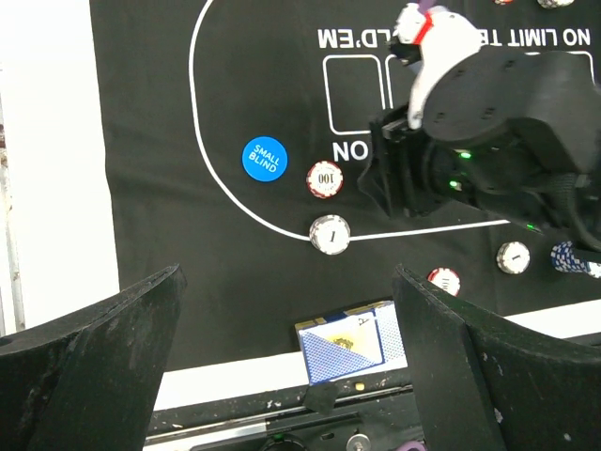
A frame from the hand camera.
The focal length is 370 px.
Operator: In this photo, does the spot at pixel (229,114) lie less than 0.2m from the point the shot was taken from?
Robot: No
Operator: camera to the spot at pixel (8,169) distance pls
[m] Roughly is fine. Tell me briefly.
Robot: Looks like 0.37m.
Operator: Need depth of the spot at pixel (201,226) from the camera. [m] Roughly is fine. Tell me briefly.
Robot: That's 0.40m.
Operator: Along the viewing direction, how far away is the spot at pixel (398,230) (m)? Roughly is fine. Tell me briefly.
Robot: Somewhere near 0.45m.
